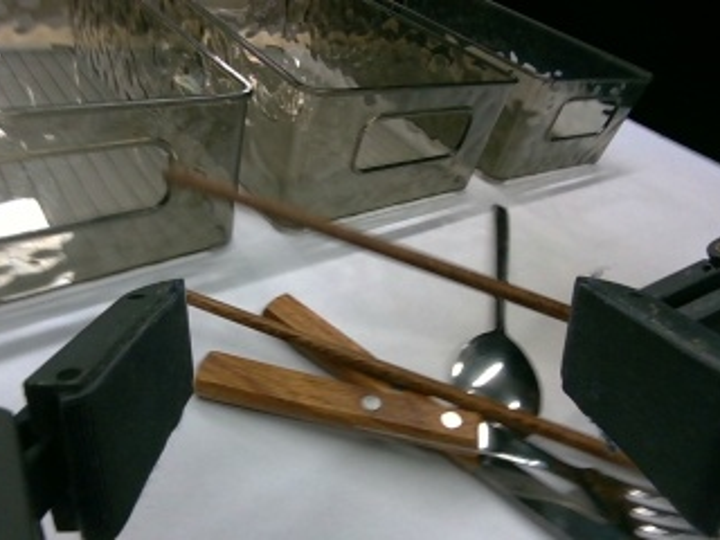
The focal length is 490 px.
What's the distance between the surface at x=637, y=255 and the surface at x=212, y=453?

29.1 centimeters

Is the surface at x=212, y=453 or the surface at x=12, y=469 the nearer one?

the surface at x=12, y=469

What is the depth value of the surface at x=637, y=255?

32.3 centimeters

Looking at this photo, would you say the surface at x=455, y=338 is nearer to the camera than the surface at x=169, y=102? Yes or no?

no

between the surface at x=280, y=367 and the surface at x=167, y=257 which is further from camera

the surface at x=167, y=257

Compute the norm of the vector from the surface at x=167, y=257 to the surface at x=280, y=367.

7.9 centimeters

